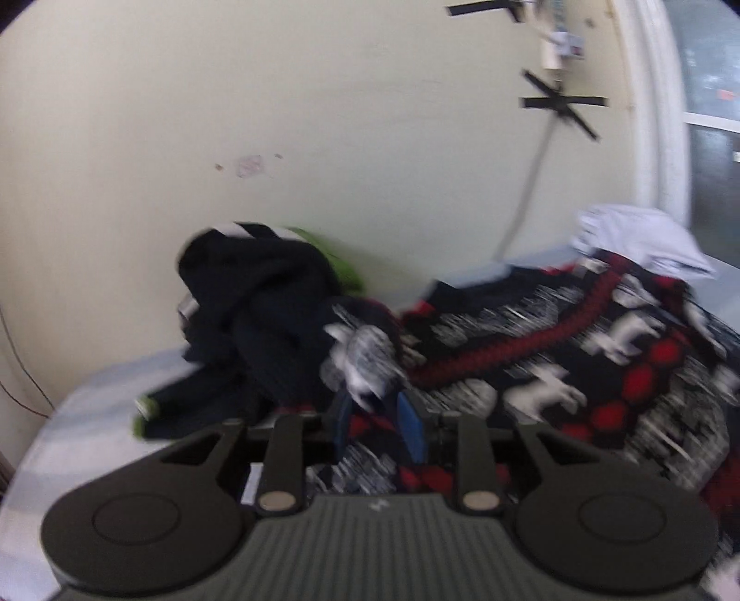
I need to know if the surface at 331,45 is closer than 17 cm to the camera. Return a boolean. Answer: False
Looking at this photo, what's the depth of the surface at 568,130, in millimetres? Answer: About 428 mm
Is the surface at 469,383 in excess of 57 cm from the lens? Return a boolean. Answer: False
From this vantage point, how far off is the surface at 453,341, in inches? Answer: About 11.2 in
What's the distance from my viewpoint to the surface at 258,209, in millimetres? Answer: About 387 mm
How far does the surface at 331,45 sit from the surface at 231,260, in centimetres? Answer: About 28.8 cm
